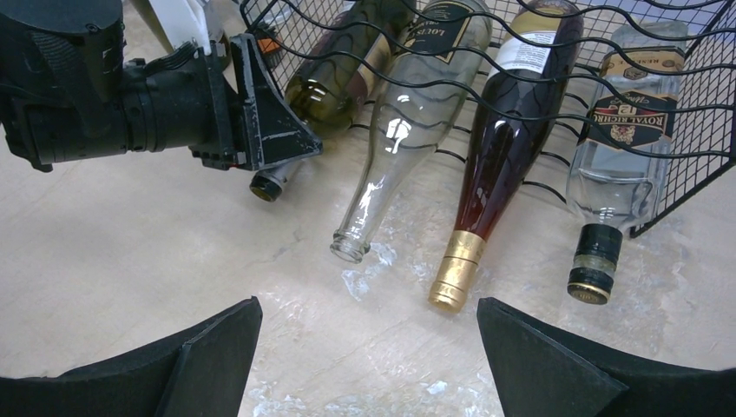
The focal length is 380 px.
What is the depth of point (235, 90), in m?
0.288
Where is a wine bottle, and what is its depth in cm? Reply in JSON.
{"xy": [507, 139], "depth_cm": 32.6}
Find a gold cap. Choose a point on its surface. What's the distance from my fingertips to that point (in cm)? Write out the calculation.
Where the fingertips would meet: pixel (368, 306), depth ~ 14.6 cm
Gold cap: pixel (466, 245), depth ~ 30.6 cm
Forward = object depth - fingertip depth = 30.6 - 14.6 = 16.0 cm
Right of the fingertips ~ 7.7 cm
Down from the fingertips ~ -1.0 cm
Total distance = sqrt(forward**2 + right**2 + down**2) = sqrt(16.0**2 + 7.7**2 + (-1.0)**2) = 17.8 cm
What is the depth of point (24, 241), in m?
0.401
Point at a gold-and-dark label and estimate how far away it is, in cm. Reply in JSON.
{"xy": [634, 125], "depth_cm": 30.0}
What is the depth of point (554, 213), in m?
0.362
